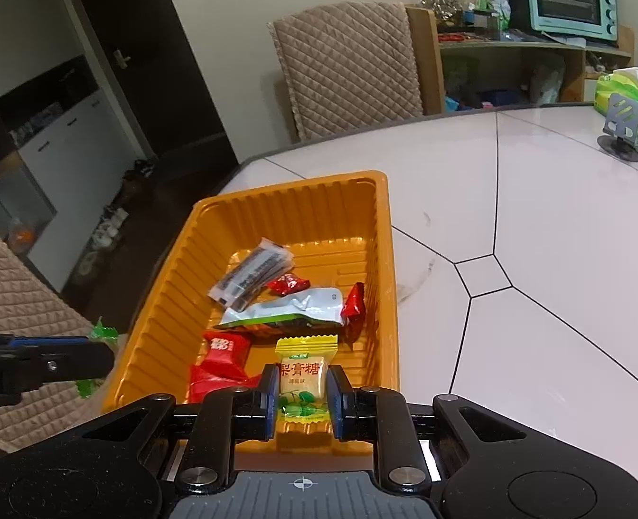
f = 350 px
[request] Is pixel (370, 392) located more distant from the camera compared to pixel (149, 416)?
[reply] Yep.
[request] From the viewpoint of this shot, is pixel (293, 126) under 20 in away?
[reply] Nope.
[request] Pixel (221, 417) is how far from pixel (496, 75)? I need it in inches. Just the number.
[reply] 63.1
